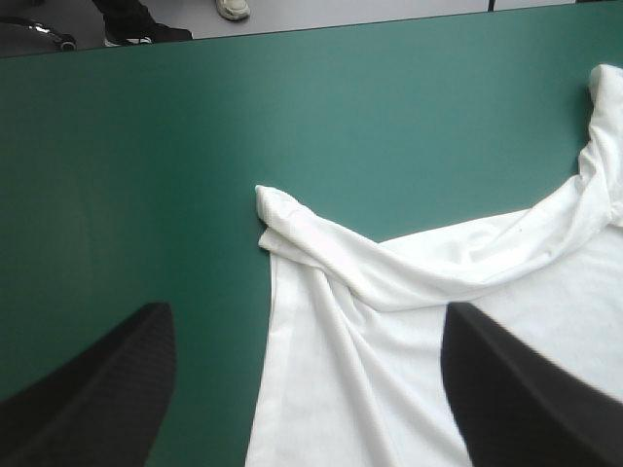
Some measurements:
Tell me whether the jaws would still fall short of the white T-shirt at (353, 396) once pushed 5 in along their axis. yes
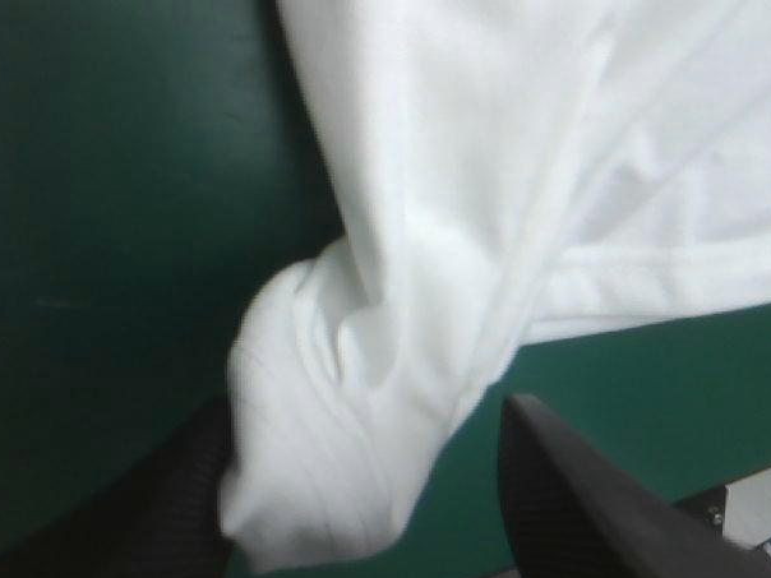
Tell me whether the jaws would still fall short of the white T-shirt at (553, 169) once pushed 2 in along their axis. no
